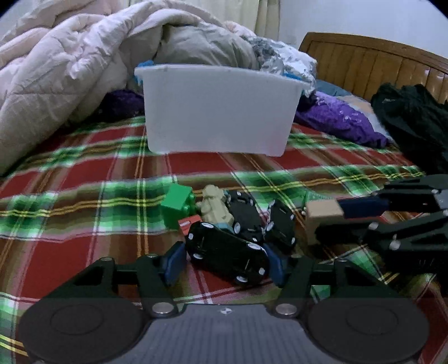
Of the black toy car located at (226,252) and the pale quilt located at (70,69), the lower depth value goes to the black toy car.
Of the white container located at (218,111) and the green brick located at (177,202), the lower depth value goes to the green brick.
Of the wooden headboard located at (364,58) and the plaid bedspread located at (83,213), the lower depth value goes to the plaid bedspread.
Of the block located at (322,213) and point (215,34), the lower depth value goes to the block located at (322,213).
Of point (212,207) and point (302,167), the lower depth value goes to point (212,207).
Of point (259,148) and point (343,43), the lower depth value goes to point (259,148).
